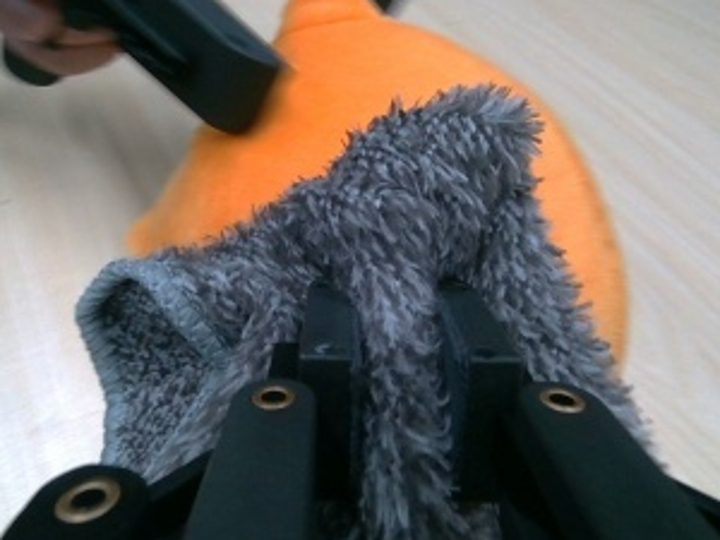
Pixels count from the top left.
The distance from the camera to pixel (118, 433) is 11.0 cm.
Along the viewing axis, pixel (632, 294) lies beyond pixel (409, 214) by 14.3 cm.
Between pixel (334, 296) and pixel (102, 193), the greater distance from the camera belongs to pixel (102, 193).
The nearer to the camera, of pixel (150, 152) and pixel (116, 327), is pixel (116, 327).
